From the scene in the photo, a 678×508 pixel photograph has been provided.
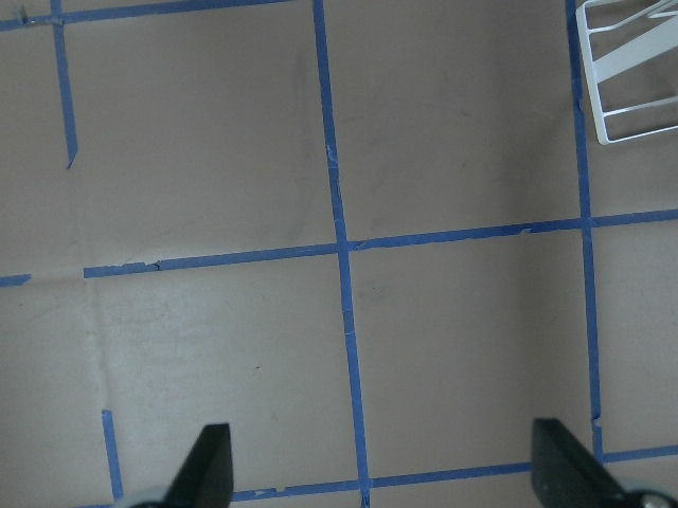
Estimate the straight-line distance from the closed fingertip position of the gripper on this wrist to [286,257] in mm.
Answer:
330

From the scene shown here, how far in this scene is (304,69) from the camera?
465 mm

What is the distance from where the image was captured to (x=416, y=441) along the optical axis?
0.494m

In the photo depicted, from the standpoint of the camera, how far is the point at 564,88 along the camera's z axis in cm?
47.0

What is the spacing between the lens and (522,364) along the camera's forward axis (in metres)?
0.490

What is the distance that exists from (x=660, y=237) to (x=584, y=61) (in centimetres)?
18.7

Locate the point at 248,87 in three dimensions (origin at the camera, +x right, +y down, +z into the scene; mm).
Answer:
(-88, -158, 466)

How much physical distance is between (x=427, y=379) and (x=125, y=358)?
29.8cm

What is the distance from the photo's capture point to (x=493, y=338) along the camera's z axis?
1.601 feet

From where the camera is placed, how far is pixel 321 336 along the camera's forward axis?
0.485 metres

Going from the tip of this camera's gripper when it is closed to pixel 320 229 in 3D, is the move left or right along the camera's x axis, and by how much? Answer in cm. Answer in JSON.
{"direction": "left", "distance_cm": 3.2}

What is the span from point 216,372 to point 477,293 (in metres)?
0.268

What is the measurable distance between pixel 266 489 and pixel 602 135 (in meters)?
0.478

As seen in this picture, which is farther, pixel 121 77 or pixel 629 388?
pixel 629 388

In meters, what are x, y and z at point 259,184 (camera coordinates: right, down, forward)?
(-0.079, -0.067, 0.473)

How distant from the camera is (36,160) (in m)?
0.467

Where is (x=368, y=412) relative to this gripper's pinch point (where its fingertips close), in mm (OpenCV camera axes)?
(15, 100, 331)

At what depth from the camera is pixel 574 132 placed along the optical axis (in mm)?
474

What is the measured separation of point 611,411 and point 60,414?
55.1cm

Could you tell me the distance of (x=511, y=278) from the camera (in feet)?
1.587

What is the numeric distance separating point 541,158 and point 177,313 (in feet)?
1.260

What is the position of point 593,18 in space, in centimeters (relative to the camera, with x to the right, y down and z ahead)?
(23.9, -22.3, 46.3)

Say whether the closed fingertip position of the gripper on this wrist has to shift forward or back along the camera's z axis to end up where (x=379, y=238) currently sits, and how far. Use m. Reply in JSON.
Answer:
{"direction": "forward", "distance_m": 0.319}
